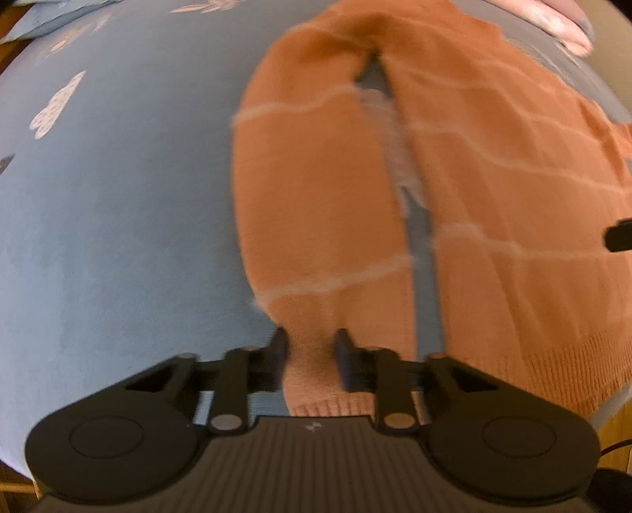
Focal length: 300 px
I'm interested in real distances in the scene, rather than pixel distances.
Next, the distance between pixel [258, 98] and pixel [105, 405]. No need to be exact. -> 8in.
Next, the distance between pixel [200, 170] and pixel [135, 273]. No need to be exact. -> 3in.
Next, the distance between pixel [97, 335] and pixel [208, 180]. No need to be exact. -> 5in.
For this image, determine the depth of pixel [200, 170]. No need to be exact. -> 7in.
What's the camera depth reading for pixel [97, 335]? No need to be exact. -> 6in.
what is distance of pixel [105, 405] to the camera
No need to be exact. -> 2in.
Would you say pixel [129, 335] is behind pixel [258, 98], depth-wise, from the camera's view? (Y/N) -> N.
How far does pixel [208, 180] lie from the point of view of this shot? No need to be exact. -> 7in.
